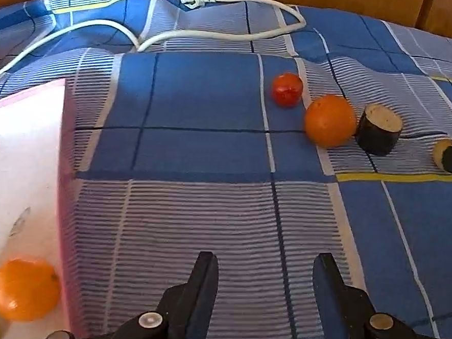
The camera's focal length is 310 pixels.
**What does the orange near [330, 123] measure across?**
~3.8 cm

